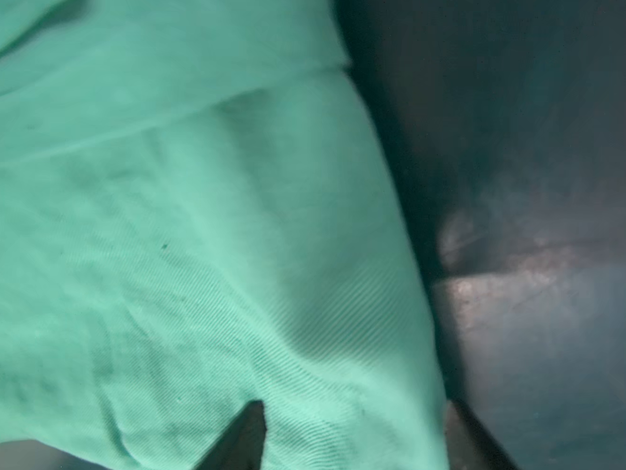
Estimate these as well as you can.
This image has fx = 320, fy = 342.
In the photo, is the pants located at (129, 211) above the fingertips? yes
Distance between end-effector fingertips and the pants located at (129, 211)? 105mm
